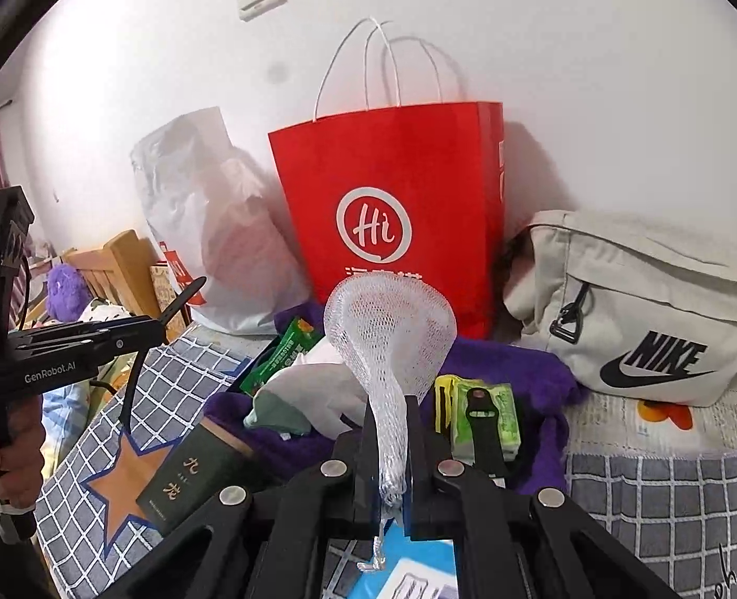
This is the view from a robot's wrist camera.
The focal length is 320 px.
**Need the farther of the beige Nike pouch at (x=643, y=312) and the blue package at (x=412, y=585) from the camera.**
The beige Nike pouch

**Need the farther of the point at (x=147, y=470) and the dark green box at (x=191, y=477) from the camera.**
The point at (x=147, y=470)

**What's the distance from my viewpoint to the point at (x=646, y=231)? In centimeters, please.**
22.2 cm

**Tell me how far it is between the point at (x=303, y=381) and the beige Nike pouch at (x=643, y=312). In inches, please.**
12.5 in

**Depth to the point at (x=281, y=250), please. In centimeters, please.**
43.4 cm

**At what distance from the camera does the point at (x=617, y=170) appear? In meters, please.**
0.270 m

